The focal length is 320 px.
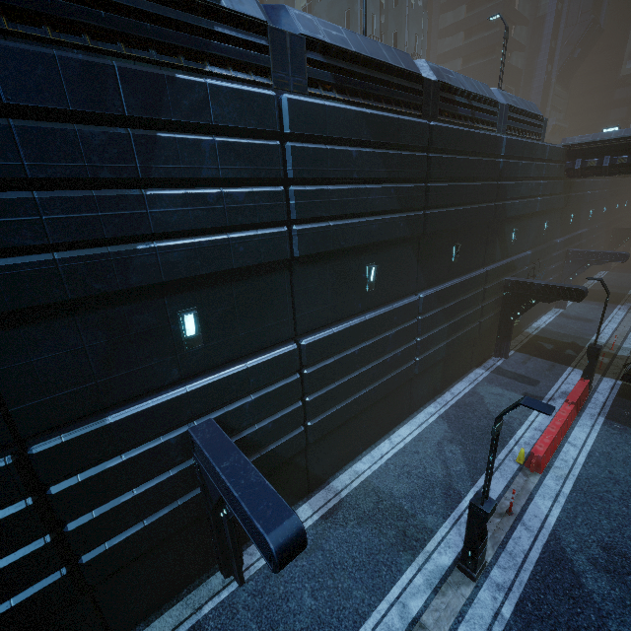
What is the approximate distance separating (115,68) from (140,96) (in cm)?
44

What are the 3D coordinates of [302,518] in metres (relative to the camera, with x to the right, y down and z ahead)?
(-0.43, 6.60, 10.27)

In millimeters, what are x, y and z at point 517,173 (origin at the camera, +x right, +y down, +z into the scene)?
(10025, -7084, 15688)

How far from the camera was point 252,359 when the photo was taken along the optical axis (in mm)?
8109

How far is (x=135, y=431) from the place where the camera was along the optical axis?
6484 mm

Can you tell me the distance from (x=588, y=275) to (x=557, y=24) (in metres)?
36.5

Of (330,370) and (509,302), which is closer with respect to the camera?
(330,370)

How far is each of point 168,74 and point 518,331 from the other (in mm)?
24526

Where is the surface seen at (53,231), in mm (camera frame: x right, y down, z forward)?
(-4116, -1326, 4961)

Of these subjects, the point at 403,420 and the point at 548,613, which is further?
the point at 403,420

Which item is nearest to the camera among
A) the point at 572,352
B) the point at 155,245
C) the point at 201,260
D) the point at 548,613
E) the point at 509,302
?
the point at 155,245

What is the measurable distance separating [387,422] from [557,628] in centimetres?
716

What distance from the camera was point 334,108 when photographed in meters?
7.84

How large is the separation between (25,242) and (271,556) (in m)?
6.03

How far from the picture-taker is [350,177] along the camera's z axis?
8.72m

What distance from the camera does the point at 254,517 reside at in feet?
16.6

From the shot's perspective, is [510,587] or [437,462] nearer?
[510,587]

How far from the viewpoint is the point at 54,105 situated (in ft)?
15.3

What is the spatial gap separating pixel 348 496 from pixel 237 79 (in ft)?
40.6

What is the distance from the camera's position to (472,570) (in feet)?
27.1

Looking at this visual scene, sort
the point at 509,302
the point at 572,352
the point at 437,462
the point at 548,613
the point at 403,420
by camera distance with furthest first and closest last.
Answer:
the point at 572,352 → the point at 509,302 → the point at 403,420 → the point at 437,462 → the point at 548,613

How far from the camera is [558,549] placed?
895cm

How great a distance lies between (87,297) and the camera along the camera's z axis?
546cm
